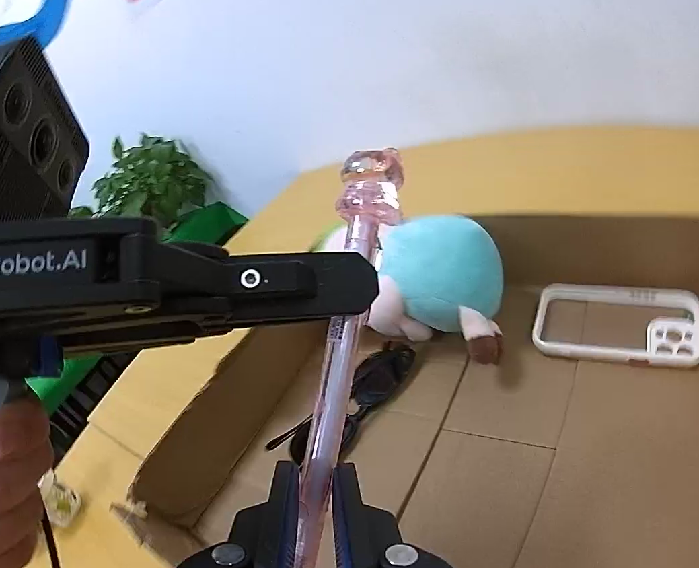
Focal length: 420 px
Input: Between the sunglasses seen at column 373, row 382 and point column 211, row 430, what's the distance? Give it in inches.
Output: Just about 5.8in.
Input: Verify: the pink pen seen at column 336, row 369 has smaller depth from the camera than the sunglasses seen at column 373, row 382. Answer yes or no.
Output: yes
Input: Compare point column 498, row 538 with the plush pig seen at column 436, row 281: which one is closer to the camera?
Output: Point column 498, row 538, I think.
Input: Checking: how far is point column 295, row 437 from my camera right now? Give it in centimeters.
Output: About 32.4cm from the camera.
